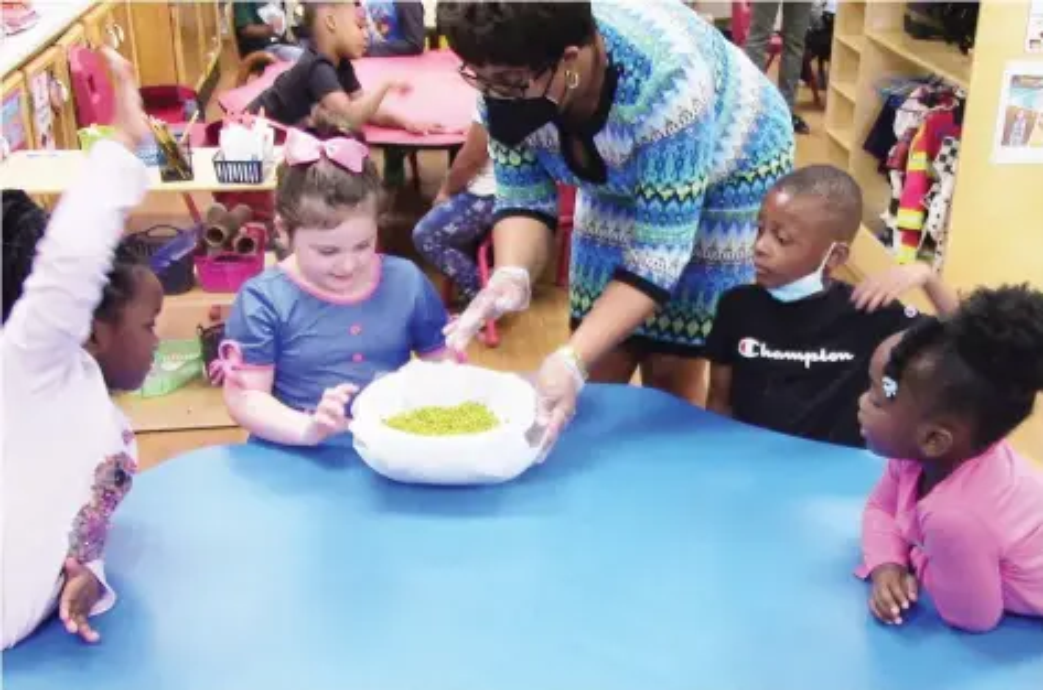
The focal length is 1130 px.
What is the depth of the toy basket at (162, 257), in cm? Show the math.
Opposite edges: (126, 241), (198, 241)
Physical size ≈ 19.7 cm
Apparent size = 198 - 126 = 72 px
Distance from the camera = focal length × physical size / apparent size = 1130 × 19.7 / 72 = 309.2 cm
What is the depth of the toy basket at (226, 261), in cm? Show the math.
Opposite edges: (196, 281), (266, 242)
Physical size ≈ 21.9 cm
Apparent size = √((266 - 196)² + (281 - 242)²) = 80 px
Distance from the camera = focal length × physical size / apparent size = 1130 × 21.9 / 80 = 309.3 cm
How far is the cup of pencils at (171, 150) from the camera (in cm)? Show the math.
Opposite edges: (163, 122), (176, 182)
Physical size ≈ 15.7 cm
Apparent size = √((176 - 163)² + (182 - 122)²) = 61 px
Distance from the camera = focal length × physical size / apparent size = 1130 × 15.7 / 61 = 290.8 cm
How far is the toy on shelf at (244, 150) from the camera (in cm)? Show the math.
Opposite edges: (252, 116), (252, 185)
Physical size ≈ 17.4 cm
Apparent size = 185 - 116 = 69 px
Distance from the camera = focal length × physical size / apparent size = 1130 × 17.4 / 69 = 285.0 cm
